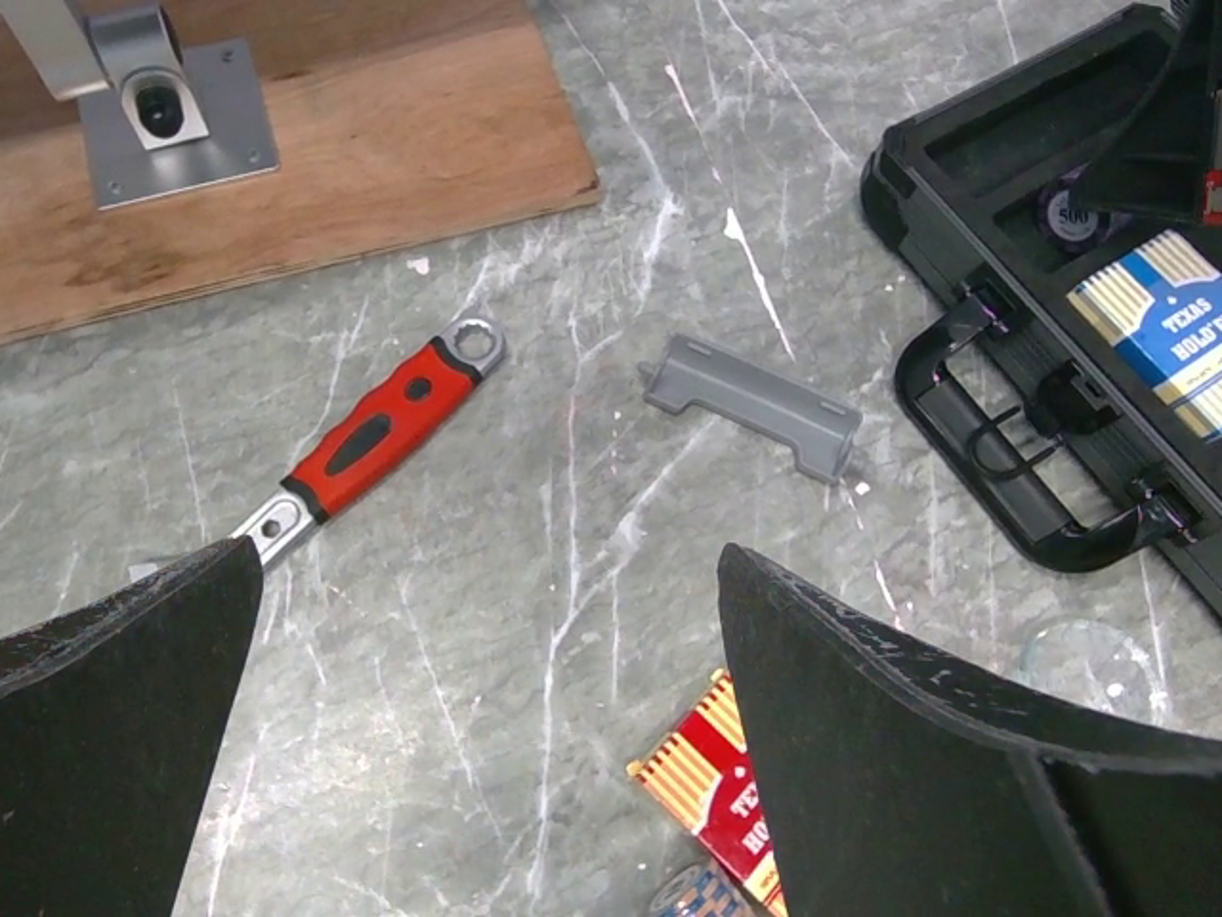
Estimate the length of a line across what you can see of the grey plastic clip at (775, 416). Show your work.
True size ≈ 10.4 cm
Edges: (661, 365), (851, 451)
Size in pixels = √((851 − 661)² + (451 − 365)²) = 209 px
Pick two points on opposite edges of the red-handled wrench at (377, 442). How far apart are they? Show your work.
True size ≈ 3.4 cm
Edges: (351, 415), (398, 465)
Size in pixels = √((398 − 351)² + (465 − 415)²) = 69 px
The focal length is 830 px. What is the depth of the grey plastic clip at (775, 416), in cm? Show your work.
Distance from the camera = focal length × true size ÷ size in pixels = 830 × 10.4 ÷ 209 = 41.3 cm
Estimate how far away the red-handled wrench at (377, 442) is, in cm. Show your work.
Distance from the camera = focal length × true size ÷ size in pixels = 830 × 3.4 ÷ 69 = 40.9 cm
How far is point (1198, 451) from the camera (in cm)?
36.4
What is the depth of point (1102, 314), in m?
0.381
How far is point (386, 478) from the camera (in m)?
0.407
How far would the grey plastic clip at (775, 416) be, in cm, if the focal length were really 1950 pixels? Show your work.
Distance from the camera = focal length × true size ÷ size in pixels = 1950 × 10.4 ÷ 209 = 97.0 cm
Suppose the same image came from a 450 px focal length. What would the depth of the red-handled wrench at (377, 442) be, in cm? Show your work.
Distance from the camera = focal length × true size ÷ size in pixels = 450 × 3.4 ÷ 69 = 22.2 cm
